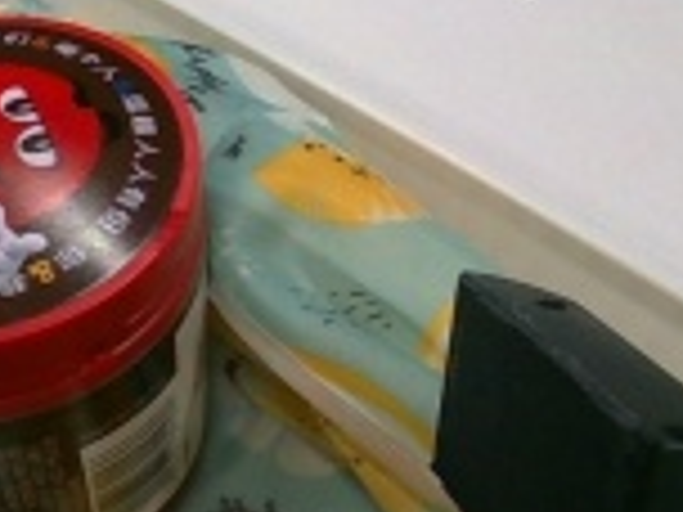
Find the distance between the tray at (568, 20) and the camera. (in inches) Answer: 10.8
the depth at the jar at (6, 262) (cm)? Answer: 11.3
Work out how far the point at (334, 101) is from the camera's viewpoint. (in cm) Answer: 19.2
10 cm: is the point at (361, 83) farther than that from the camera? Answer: yes
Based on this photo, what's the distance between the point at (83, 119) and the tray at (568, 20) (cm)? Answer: 17.5
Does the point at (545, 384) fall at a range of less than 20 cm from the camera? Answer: yes
